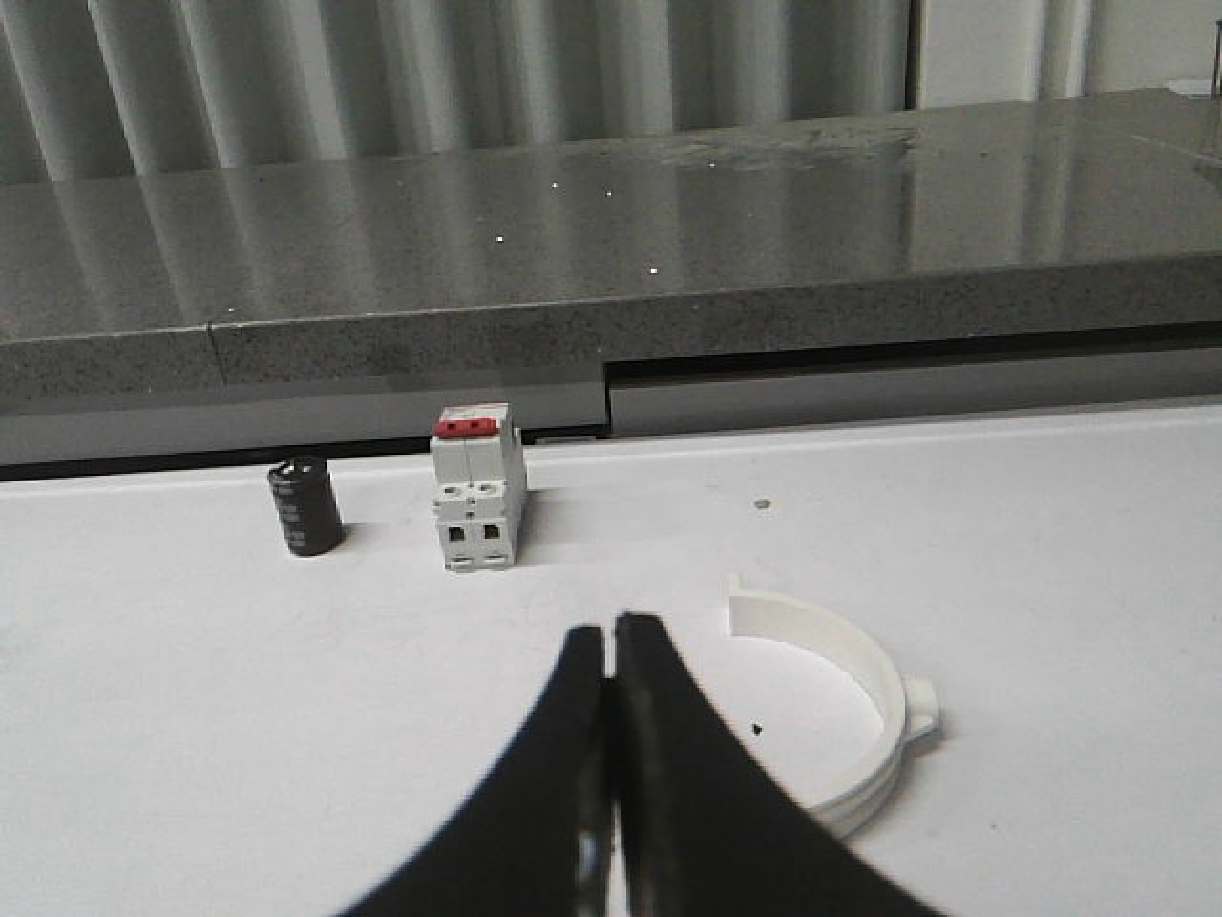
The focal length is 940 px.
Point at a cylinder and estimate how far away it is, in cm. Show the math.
Pixel: (302, 495)
Opposite edges: (293, 459), (319, 553)
Apparent size = √((319 − 293)² + (553 − 459)²) = 98 px
Physical size ≈ 5.2 cm
Distance = focal length × physical size ÷ apparent size = 940 × 5.2 ÷ 98 = 49.9 cm
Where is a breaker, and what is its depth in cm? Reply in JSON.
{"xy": [478, 440], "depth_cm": 46.4}
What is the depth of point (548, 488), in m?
0.550
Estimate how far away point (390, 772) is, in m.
0.360
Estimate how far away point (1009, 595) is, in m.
0.423
